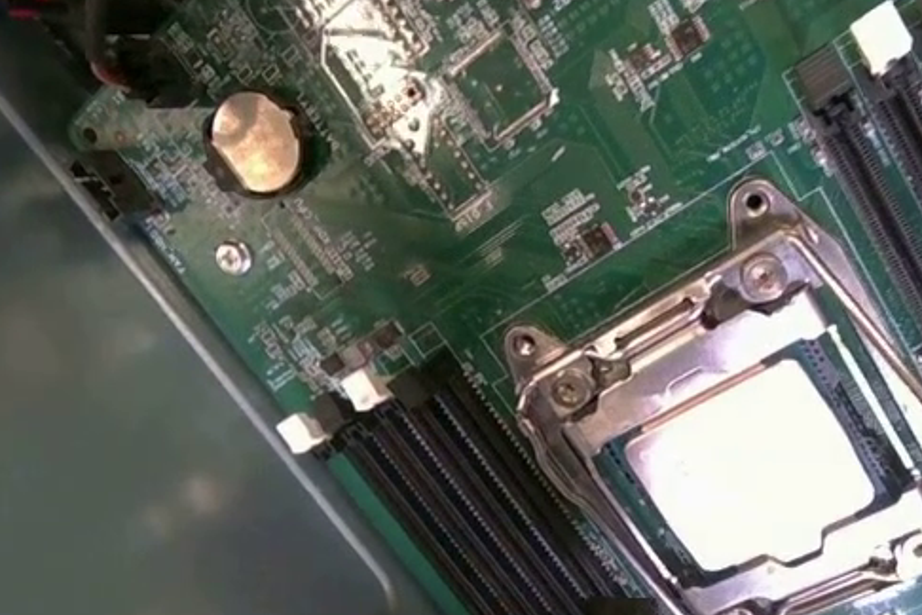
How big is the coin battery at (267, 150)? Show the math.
True span ≈ 2.0 cm
Opposite edges: (228, 99), (291, 182)
Apparent span = √((291 − 228)² + (182 − 99)²) = 104 px
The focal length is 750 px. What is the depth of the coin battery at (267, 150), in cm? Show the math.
Depth = focal length × true span ÷ apparent span = 750 × 2.0 ÷ 104 = 14.4 cm
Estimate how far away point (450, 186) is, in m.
0.154
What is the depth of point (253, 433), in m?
0.176
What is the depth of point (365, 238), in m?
0.162
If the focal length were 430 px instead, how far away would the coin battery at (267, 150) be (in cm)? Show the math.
Depth = focal length × true span ÷ apparent span = 430 × 2.0 ÷ 104 = 8.3 cm
